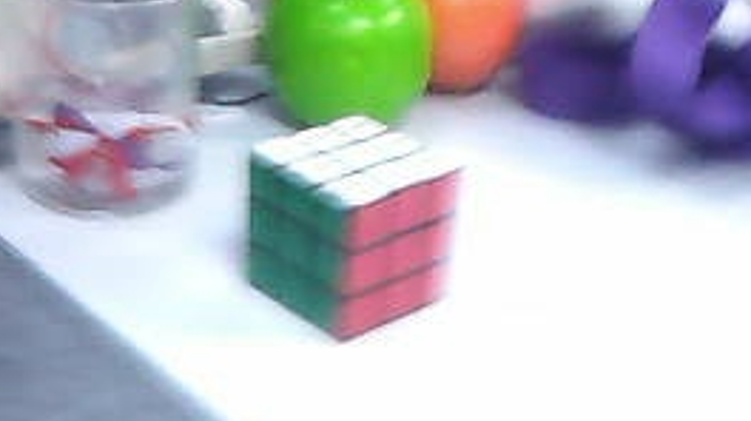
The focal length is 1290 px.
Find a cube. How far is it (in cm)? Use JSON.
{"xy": [351, 206], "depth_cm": 44.0}
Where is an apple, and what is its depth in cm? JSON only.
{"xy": [345, 24], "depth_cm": 57.8}
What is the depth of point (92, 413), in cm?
38.3
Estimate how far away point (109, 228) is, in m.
0.52
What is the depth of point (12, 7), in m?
0.49
